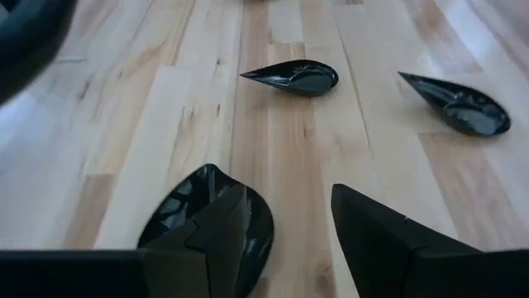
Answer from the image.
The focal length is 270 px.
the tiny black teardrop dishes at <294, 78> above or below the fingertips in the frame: above
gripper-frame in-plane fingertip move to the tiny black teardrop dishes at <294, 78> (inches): right by 0.7; up by 1.3
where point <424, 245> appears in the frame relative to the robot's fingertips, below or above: below
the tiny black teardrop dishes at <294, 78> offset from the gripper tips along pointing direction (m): 0.186
